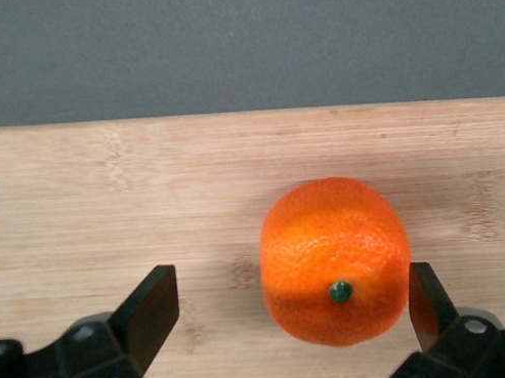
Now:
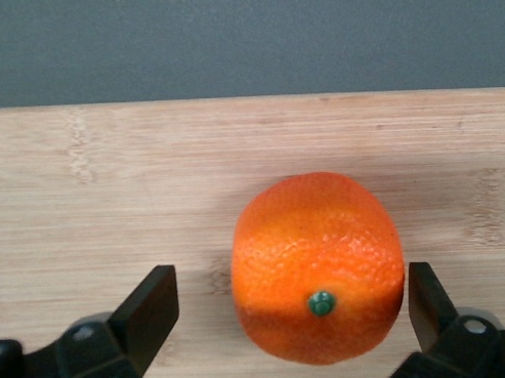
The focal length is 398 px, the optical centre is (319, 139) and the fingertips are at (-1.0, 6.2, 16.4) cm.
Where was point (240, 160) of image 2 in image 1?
[258, 167]
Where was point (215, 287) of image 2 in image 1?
[238, 282]
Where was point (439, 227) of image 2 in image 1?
[439, 225]
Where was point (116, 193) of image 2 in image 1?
[148, 198]
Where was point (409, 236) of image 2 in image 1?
[412, 233]
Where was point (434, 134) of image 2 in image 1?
[433, 141]
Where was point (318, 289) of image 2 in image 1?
[337, 279]
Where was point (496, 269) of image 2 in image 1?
[491, 262]
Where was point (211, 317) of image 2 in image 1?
[235, 309]
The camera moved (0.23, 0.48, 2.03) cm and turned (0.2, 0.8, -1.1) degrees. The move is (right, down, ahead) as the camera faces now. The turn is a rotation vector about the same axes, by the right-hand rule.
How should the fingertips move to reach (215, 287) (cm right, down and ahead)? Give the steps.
Same point in image 1: (238, 282)
Lens distortion: small
Without the rotation = (238, 282) rotated by (-0.2, -0.8, 1.1) degrees = (229, 282)
Disparity in x = 229 - 215 = 14 px
Pixels from centre = 229 - 319 = -90 px
Depth = (focal length × move right - pixels from centre × move ahead) / disparity = (398 × 0.23 - (-90) × 2.03) / 14 = (91.54 - (-182.7)) / 14 = 274.24 / 14 = 19.6 cm
Right of the camera = (x - centre x) × depth / focal length = (215 - 319) × 19.6 / 398 = -5.1 cm
Down from the camera = (y - centre y) × depth / focal length = (287 - 139) × 19.6 / 398 = 7.3 cm
Offset = (right, down, depth) - fingertips = (-5.1, 7.3, 19.6) - (-1.0, 6.2, 16.4) = (-4.1, 1.1, 3.2) cm
Between the fingers? no
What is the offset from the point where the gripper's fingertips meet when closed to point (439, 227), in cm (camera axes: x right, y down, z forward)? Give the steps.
Same point in image 1: (439, 225)
Lens distortion: small
Without the rotation = (439, 225) rotated by (-0.2, -0.8, 1.1) degrees = (431, 228)
Disparity in x = 431 - 439 = -8 px, too small to triangulate
Estimated depth ≈ 18.3 cm
Right of the camera = (x - centre x) × depth / focal length = (439 - 319) × 18.3 / 398 = 5.5 cm
Down from the camera = (y - centre y) × depth / focal length = (227 - 139) × 18.3 / 398 = 4.0 cm
Offset = (right, down, depth) - fingertips = (5.5, 4.0, 18.3) - (-1.0, 6.2, 16.4) = (6.5, -2.2, 1.9) cm
Between the fingers? no
